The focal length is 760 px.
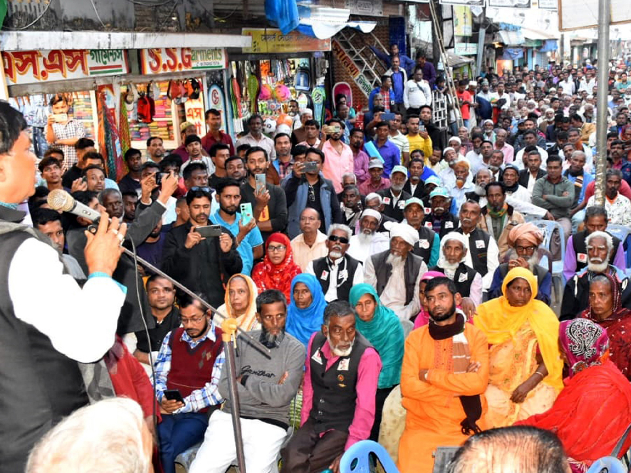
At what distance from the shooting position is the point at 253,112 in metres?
13.1

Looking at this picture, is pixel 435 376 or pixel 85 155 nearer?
pixel 435 376

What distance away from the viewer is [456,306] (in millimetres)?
4782

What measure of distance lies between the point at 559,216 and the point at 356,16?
8.46 meters

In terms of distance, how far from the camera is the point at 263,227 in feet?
23.4

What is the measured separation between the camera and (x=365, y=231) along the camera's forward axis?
702 cm

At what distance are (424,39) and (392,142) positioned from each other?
976 cm

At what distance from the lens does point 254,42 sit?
11801 millimetres

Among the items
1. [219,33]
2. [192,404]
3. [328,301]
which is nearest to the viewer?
[192,404]

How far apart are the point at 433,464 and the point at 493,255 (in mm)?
2821

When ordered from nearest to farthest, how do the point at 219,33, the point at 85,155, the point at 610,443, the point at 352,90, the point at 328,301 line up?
the point at 610,443 < the point at 328,301 < the point at 85,155 < the point at 219,33 < the point at 352,90

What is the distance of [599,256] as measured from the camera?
5573 mm

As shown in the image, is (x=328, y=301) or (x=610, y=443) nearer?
(x=610, y=443)

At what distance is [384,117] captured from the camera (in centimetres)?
1233

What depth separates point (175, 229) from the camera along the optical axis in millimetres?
5897

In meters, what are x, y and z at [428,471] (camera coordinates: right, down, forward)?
(0.65, 1.35, 4.33)

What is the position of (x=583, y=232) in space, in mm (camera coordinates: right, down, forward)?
(2385, -39, 6667)

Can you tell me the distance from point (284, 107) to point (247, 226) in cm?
811

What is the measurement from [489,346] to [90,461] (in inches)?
140

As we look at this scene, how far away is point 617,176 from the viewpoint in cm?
807

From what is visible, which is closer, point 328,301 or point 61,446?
point 61,446

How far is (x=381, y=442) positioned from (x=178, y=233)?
88.5 inches

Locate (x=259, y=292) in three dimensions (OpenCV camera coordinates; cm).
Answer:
(-44, 44, 601)
